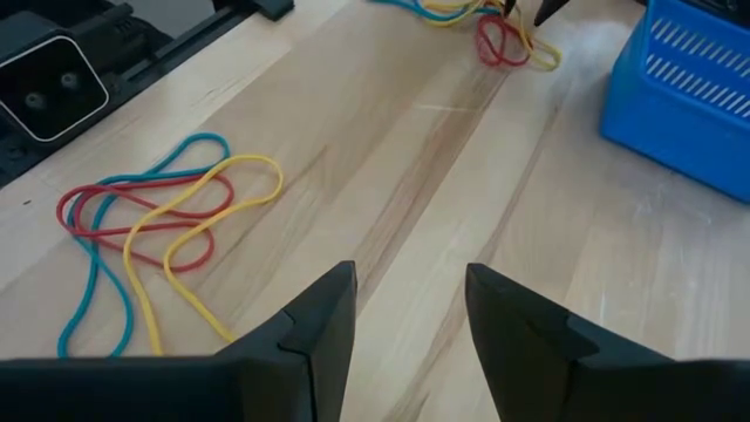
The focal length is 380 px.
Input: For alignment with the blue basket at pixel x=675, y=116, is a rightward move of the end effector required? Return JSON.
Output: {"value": true}
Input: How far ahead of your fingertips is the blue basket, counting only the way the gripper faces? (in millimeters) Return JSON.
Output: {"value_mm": 149}
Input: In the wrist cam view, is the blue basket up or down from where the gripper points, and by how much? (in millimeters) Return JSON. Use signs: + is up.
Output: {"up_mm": 29}
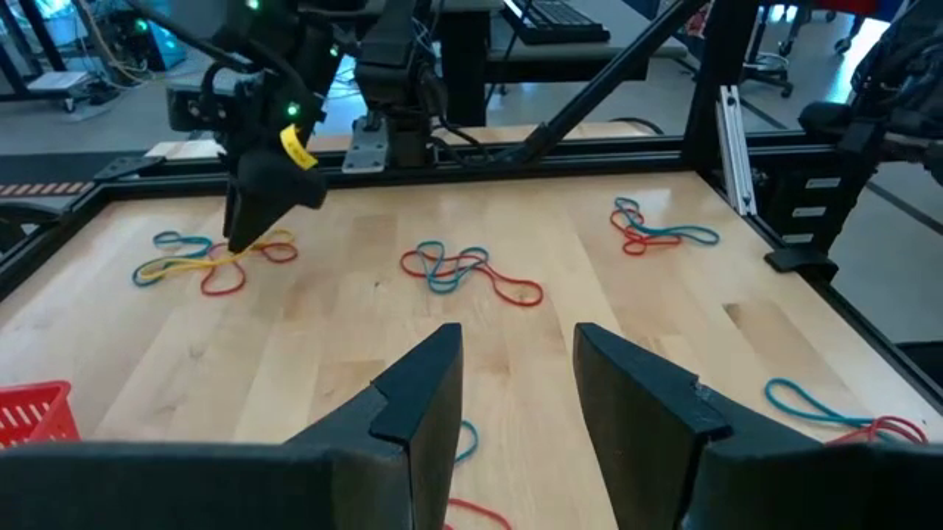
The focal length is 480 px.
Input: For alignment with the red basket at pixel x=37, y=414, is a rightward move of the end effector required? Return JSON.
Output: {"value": false}
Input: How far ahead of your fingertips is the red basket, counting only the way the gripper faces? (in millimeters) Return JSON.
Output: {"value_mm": 137}
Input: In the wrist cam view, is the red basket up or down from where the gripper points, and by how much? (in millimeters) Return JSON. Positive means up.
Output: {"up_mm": -121}
